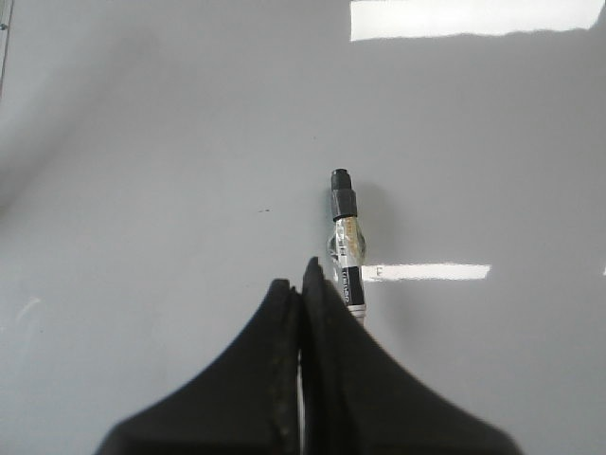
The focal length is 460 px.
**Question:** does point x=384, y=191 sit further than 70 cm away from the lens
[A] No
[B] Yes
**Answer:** A

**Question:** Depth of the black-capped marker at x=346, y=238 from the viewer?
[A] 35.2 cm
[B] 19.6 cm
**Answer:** A

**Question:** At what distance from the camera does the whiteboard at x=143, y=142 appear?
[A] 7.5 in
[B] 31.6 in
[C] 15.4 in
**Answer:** C

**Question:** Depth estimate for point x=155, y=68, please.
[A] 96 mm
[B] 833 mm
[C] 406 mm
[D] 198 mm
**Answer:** C

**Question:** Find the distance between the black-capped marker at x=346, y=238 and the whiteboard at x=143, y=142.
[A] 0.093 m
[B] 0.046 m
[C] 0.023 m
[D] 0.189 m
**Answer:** D

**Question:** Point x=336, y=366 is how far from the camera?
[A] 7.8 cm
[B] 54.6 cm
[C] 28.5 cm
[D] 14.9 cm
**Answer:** A

